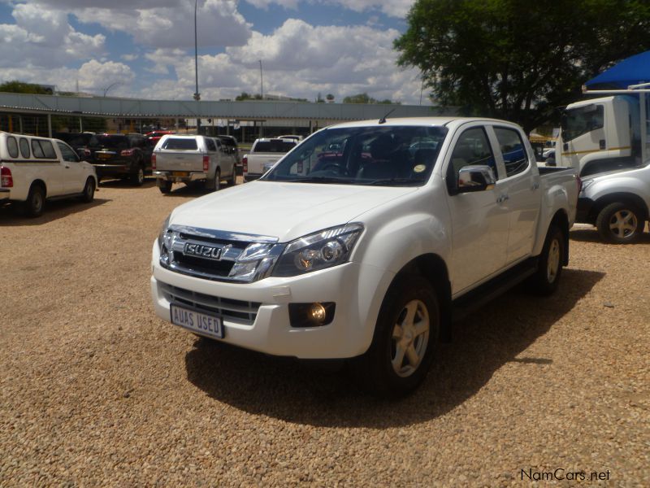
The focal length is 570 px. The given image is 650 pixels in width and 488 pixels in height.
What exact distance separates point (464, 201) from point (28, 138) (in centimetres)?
1063

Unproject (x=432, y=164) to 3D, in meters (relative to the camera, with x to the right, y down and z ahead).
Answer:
(0.78, -0.57, 4.15)

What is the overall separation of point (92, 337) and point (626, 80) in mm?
11844

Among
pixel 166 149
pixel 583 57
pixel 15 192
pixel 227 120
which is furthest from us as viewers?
pixel 227 120

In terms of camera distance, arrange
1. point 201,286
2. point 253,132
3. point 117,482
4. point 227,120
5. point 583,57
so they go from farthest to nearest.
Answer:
point 253,132 → point 227,120 → point 583,57 → point 201,286 → point 117,482

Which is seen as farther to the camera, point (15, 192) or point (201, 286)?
point (15, 192)

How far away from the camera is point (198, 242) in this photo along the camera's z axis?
359cm

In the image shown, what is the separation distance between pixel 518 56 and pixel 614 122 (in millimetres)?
16749

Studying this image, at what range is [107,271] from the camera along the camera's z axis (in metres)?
7.27

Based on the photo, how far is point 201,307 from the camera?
3.58m

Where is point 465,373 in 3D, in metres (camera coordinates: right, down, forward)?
(1.02, 0.94, 4.16)

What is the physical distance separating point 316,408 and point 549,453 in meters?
1.38

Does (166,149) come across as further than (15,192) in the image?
Yes

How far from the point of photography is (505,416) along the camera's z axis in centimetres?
351

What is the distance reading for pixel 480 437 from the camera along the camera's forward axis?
328 cm

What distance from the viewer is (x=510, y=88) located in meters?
28.6

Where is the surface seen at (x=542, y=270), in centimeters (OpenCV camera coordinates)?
(219, 27, 579)

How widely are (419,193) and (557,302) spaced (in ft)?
9.43

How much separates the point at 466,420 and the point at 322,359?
38.2 inches

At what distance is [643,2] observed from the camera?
2525cm

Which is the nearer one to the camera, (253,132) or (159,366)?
(159,366)

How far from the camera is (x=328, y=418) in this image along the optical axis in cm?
351

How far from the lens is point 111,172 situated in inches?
759
